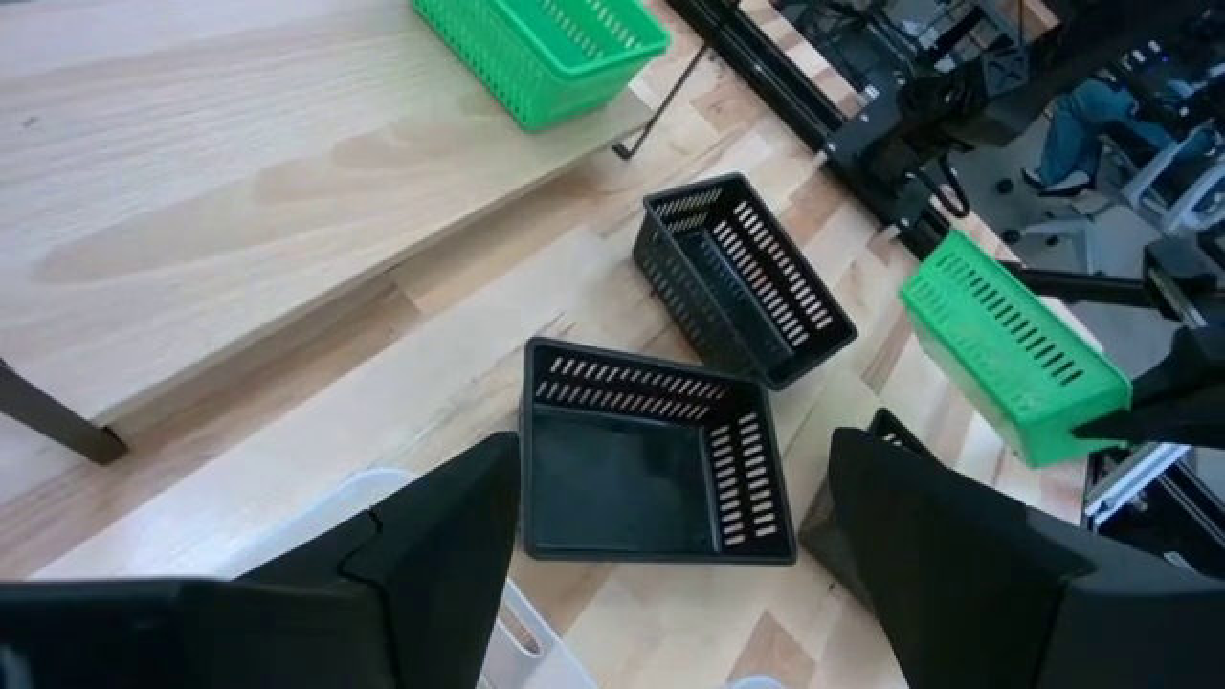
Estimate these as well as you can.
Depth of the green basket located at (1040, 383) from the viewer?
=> 37.3 cm
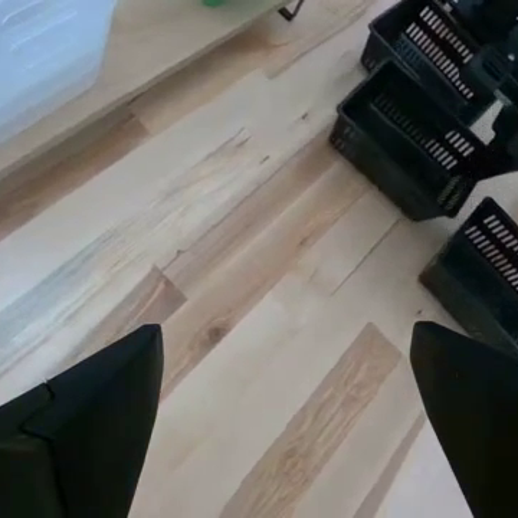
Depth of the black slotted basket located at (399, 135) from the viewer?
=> 52.3 cm
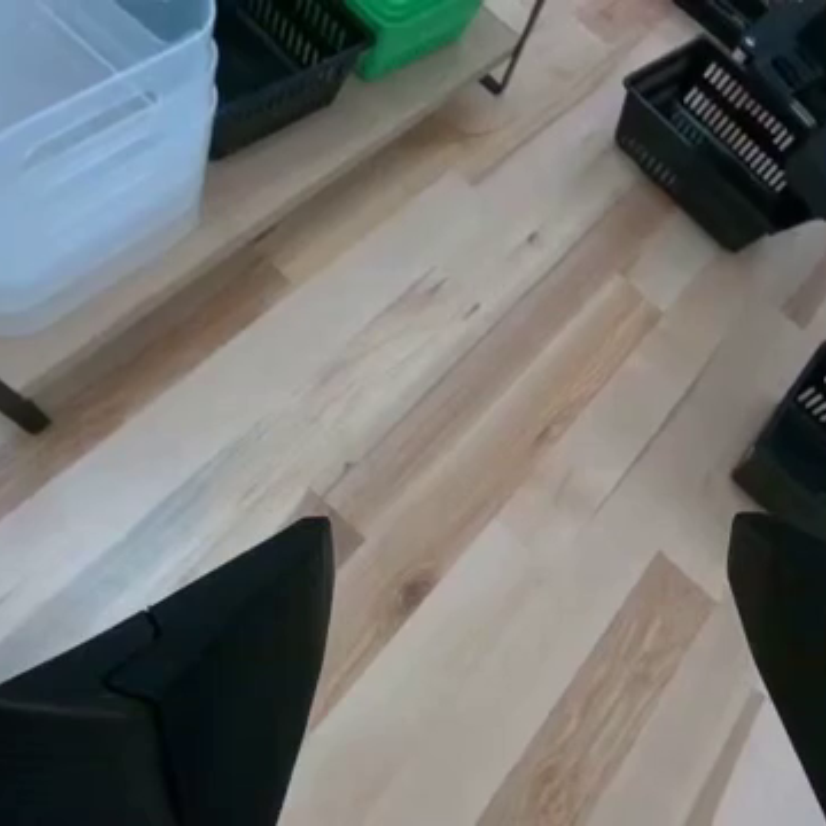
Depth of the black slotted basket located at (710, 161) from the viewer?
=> 51.5 cm
